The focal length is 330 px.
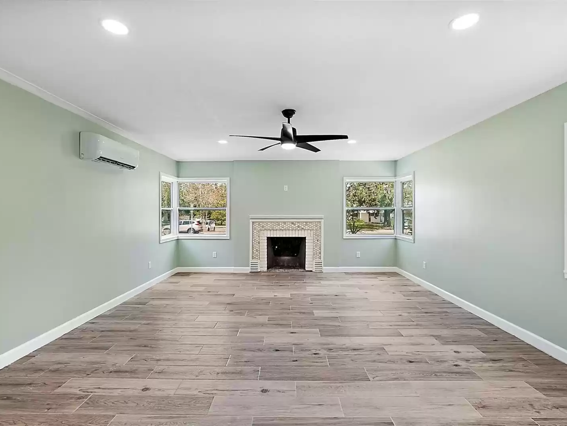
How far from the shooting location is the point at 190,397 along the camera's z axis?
229 centimetres

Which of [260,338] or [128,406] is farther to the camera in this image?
[260,338]

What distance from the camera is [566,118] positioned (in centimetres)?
282

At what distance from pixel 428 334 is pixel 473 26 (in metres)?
2.85

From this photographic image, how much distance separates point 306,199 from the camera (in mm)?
6996

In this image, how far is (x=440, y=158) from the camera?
504 centimetres

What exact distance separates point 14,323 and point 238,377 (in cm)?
201

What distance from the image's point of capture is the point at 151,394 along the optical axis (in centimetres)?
232

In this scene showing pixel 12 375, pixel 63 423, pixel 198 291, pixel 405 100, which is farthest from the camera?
pixel 198 291

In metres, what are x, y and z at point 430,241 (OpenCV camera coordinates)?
(2.44, 0.48, 5.43)

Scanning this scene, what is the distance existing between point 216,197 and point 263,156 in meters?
1.46

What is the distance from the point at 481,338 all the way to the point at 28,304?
4375 millimetres

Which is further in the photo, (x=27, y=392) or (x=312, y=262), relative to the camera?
(x=312, y=262)

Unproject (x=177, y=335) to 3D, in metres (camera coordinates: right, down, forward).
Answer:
(-1.12, 1.29, 3.45)

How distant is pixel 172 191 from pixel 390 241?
4.83 metres

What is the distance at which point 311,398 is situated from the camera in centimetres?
227

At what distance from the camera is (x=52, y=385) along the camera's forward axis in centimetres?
243

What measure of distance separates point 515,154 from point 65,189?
4.76 meters

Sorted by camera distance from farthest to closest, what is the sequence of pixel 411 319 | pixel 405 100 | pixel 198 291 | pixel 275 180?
pixel 275 180 > pixel 198 291 > pixel 411 319 > pixel 405 100

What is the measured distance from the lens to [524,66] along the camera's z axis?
2.52 meters

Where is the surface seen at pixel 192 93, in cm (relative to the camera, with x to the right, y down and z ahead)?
(-87, -114, 312)

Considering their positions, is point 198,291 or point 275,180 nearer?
point 198,291

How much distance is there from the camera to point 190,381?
2.50 metres
